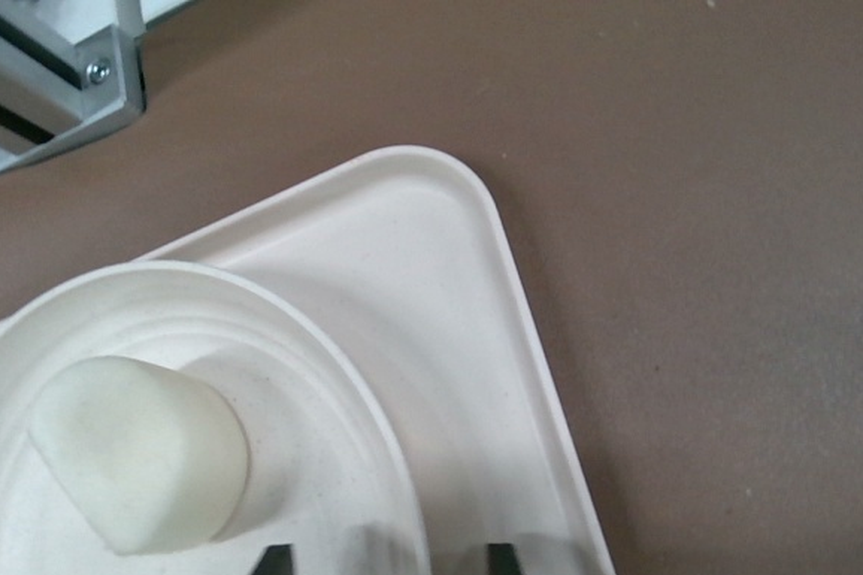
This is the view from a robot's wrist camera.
Within the frame, could more equal-width items be lined up side by side to the right of the bun than to its left?
yes
Scanning the photo from its left edge to its right, does the centre come before or after the bun?
after
